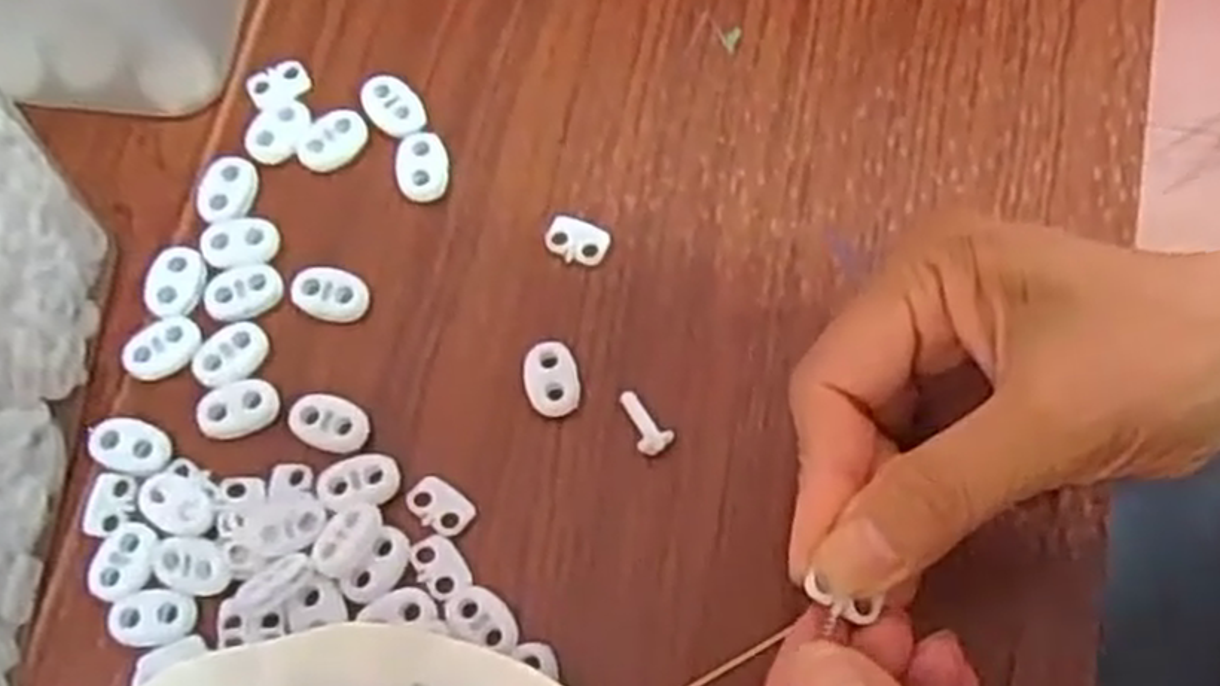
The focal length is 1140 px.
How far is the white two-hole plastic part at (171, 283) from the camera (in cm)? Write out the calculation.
Endpoints: (175, 246), (175, 317)
Real size: about 2.1 cm
Apparent size = 317 - 246 = 71 px
Depth = focal length * real size / apparent size = 1140 * 2.1 / 71 = 33.7 cm
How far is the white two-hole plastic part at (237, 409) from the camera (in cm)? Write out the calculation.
Endpoints: (196, 424), (279, 396)
Real size: about 2.5 cm
Apparent size = sqrt((279 - 196)^2 + (424 - 396)^2) = 88 px
Depth = focal length * real size / apparent size = 1140 * 2.5 / 88 = 32.4 cm
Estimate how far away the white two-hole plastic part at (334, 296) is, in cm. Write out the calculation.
Endpoints: (289, 296), (370, 296)
Real size: about 2.4 cm
Apparent size = 370 - 289 = 81 px
Depth = focal length * real size / apparent size = 1140 * 2.4 / 81 = 33.8 cm
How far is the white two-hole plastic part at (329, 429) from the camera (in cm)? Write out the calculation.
Endpoints: (286, 423), (370, 423)
Real size: about 2.4 cm
Apparent size = 370 - 286 = 84 px
Depth = focal length * real size / apparent size = 1140 * 2.4 / 84 = 32.6 cm
